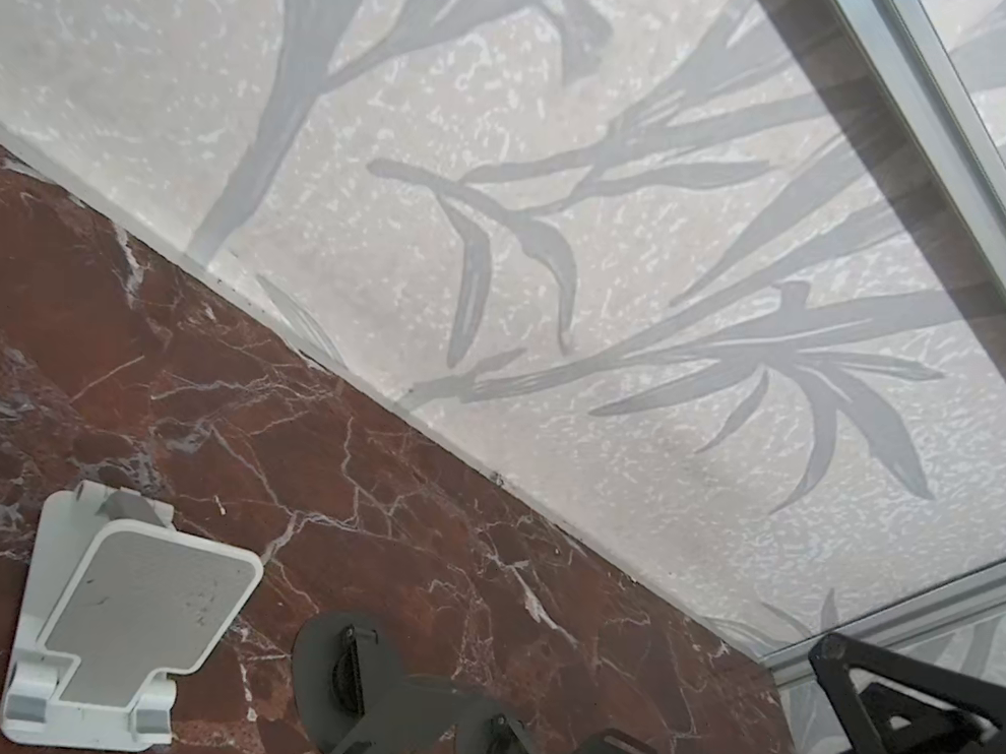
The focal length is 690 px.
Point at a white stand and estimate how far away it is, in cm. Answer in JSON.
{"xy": [133, 598], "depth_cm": 25.9}
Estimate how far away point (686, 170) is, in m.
0.46
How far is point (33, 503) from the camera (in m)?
0.33
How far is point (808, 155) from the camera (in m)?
0.45
